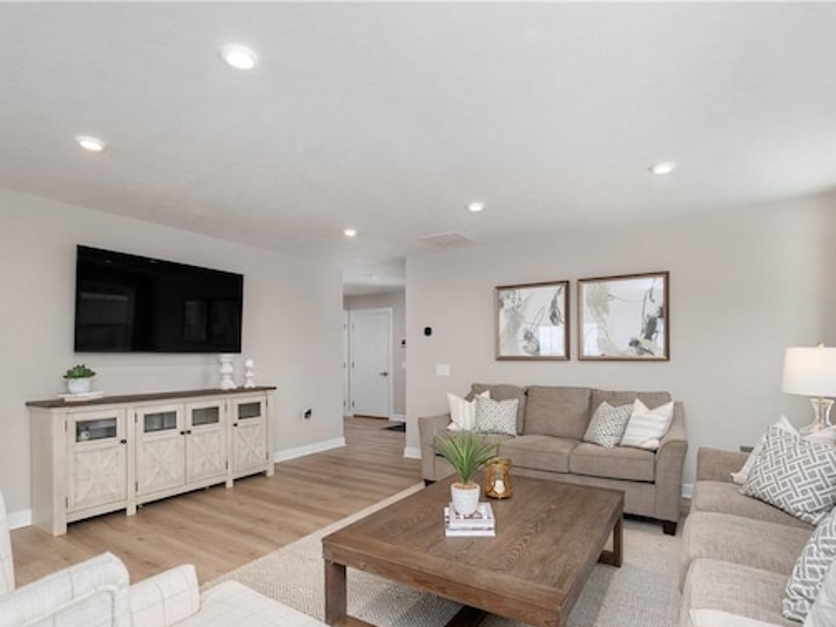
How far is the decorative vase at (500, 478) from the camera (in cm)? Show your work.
Opposite edges: (498, 457), (498, 499)
Physical size ~ 22.9 cm
Size in the image = 499 - 457 = 42 px
Focal length ~ 460 px
Depth = focal length * physical size / size in the image = 460 * 22.9 / 42 = 250.8 cm
